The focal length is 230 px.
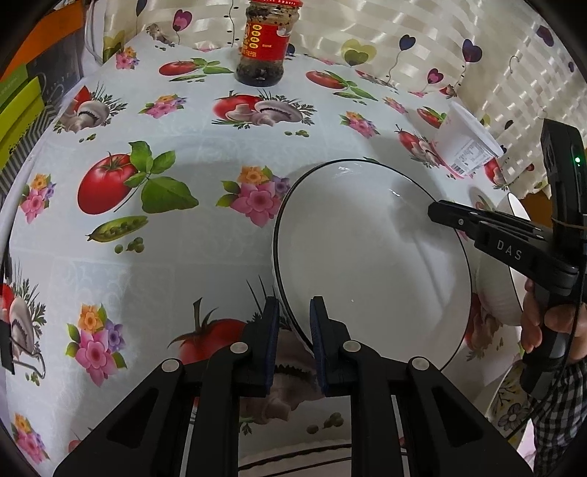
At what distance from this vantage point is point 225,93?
22.6 centimetres

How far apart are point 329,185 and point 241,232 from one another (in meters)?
0.074

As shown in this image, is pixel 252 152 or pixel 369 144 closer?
pixel 252 152

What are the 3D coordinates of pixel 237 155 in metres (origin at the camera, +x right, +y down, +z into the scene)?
(-0.049, -0.081, 0.184)

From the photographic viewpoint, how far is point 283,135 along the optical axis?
208 millimetres

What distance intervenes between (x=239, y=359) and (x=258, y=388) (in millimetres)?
12

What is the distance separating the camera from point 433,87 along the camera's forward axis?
37.1 centimetres

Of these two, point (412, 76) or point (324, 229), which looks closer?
point (324, 229)

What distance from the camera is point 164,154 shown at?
0.553ft

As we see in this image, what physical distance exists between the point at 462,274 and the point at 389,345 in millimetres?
95

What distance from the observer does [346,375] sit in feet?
0.215

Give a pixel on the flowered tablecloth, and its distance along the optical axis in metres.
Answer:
[183,147], 0.176 metres

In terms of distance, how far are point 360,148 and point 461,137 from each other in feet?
0.569

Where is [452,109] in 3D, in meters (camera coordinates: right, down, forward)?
(0.238, -0.202, 0.224)

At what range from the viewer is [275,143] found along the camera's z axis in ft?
0.659

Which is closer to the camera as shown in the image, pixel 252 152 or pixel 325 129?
pixel 252 152

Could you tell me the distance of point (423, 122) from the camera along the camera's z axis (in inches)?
13.40

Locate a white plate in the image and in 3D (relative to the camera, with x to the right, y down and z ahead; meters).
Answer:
(367, 257), at (0.058, 0.009, 0.168)

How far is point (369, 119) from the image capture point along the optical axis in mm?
271
